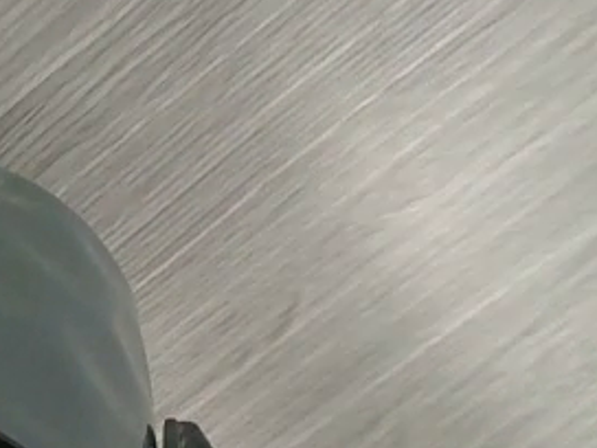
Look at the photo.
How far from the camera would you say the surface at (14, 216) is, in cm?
About 13.3 cm.
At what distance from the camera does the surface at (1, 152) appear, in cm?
24.6 cm, roughly.
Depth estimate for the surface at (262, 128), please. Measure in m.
The depth is 0.256 m.
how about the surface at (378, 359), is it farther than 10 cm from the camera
yep
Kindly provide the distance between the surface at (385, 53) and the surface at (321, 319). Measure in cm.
7.8 cm or so.
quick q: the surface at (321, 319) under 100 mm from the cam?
nope
